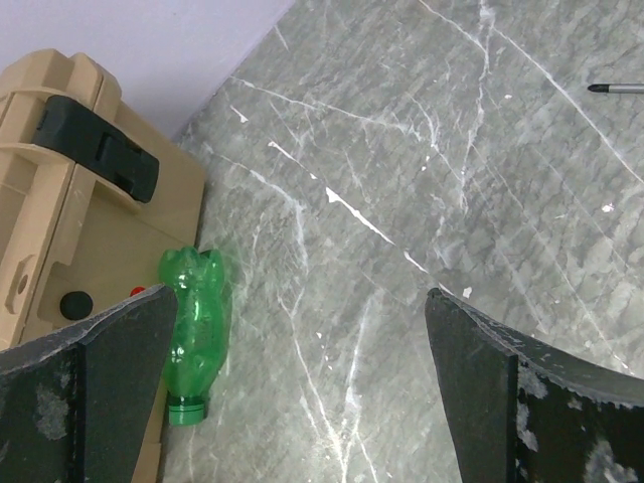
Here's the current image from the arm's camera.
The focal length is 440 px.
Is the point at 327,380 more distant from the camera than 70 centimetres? no
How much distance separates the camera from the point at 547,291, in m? The camera is 0.302 metres from the point at 547,291.
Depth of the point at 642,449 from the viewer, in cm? Somewhere near 5.4 centimetres.
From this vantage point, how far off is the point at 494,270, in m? Depth: 0.325 metres.
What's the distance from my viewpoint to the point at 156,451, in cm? I'd estimate 39.3 centimetres.
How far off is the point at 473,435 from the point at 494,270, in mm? That's roughly 241 millimetres.
